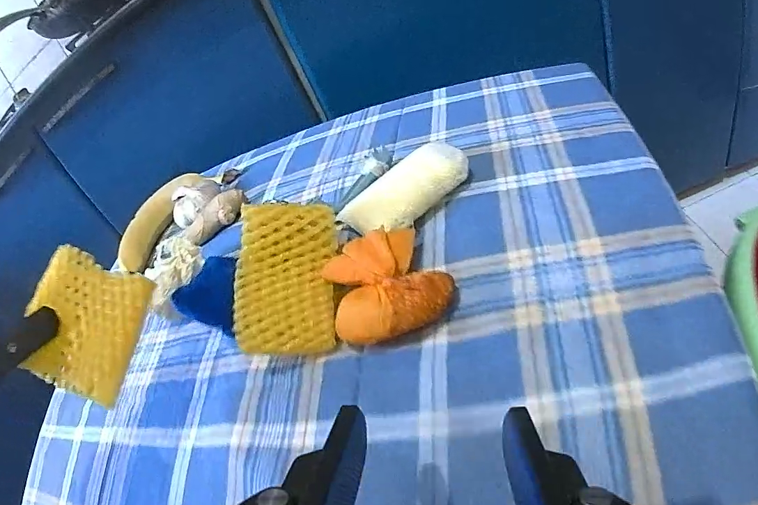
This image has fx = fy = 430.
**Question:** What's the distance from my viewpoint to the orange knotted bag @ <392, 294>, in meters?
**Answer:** 0.205 m.

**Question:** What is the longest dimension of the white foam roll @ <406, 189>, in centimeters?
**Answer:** 8.5 cm.

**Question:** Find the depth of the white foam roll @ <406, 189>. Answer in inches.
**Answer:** 10.1 in.

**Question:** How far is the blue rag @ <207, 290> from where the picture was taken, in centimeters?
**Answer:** 22.0 cm.

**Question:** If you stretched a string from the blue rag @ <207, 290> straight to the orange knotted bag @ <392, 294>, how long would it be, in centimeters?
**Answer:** 11.1 cm.

